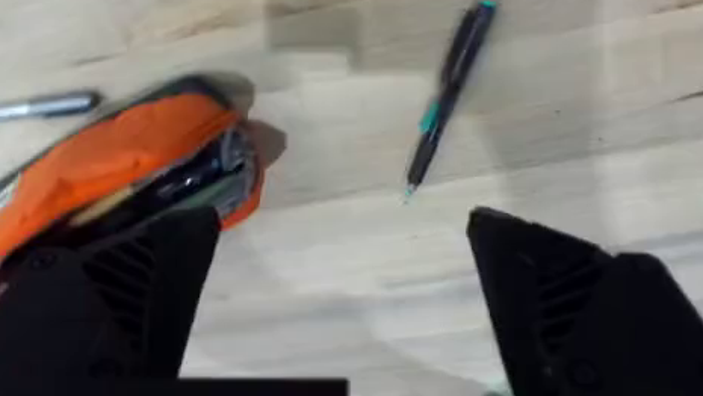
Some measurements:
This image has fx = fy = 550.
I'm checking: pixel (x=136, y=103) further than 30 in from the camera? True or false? false
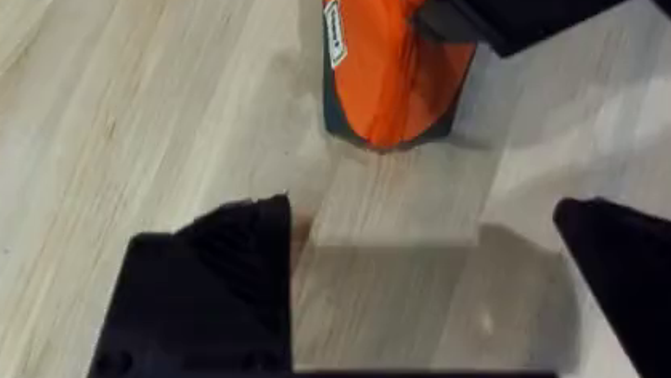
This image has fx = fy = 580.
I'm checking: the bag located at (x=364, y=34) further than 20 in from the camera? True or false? false
